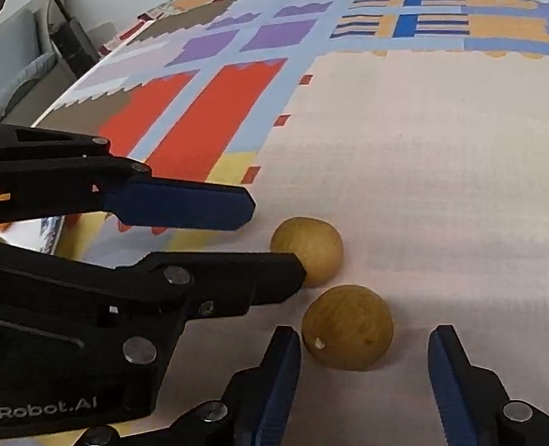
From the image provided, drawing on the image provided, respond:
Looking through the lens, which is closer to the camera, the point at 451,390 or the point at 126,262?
the point at 451,390

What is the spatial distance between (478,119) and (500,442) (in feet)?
0.571

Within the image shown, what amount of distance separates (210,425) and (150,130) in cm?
25.0

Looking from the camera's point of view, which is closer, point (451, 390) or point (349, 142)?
point (451, 390)

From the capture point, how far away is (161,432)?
0.248ft

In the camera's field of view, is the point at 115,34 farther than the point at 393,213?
Yes

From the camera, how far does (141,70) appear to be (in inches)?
15.76

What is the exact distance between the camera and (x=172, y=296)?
0.296ft

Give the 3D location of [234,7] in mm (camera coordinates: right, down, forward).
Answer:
(-67, -284, 477)

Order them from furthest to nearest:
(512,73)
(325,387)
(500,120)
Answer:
(512,73), (500,120), (325,387)

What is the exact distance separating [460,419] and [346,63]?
0.253 metres

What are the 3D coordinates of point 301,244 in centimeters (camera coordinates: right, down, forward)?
(0.9, 0.7, 13.8)

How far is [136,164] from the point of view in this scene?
0.142 metres

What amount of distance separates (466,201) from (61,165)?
0.158 metres

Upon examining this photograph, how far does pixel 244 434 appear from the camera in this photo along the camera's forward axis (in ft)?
0.240

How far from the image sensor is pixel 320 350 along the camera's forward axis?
0.113 m

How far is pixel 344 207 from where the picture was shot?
0.569 feet

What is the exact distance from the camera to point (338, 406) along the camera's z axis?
0.117 metres

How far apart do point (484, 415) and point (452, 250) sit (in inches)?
3.33

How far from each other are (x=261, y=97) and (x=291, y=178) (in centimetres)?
9.6

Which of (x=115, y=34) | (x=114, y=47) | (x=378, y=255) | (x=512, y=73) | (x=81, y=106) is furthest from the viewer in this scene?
(x=115, y=34)

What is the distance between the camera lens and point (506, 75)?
210 mm

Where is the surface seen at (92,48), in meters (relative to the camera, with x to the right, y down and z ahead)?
(-0.934, -0.830, 1.672)
